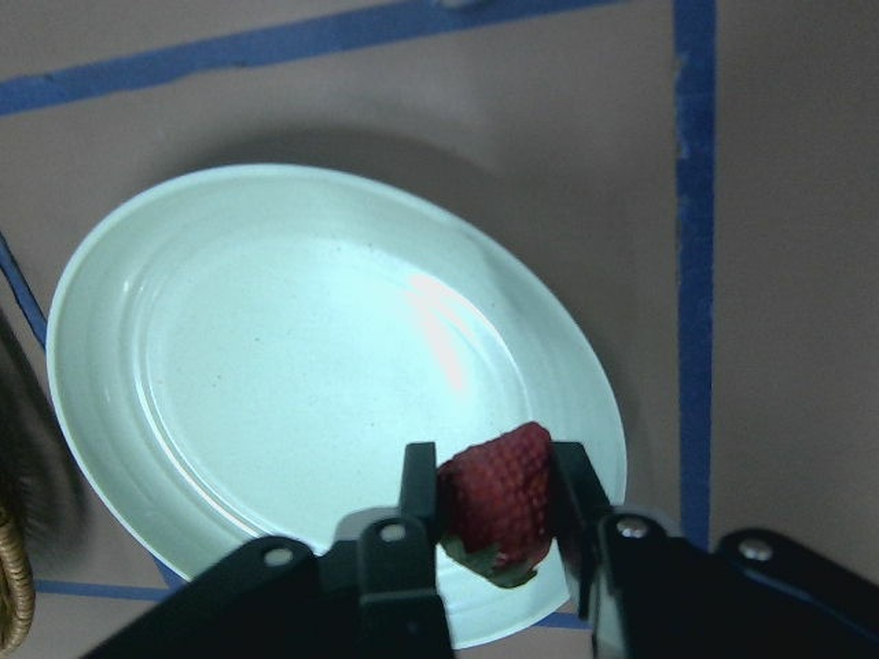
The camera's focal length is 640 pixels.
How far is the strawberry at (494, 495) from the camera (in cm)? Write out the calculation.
Actual span ≈ 3.2 cm
Endpoints: (494, 438), (494, 584)
Apparent span = 584 - 438 = 146 px
Depth = focal length * actual span / apparent span = 640 * 3.2 / 146 = 14.0 cm
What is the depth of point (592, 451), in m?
0.20
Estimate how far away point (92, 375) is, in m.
0.23
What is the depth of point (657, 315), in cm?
19.4
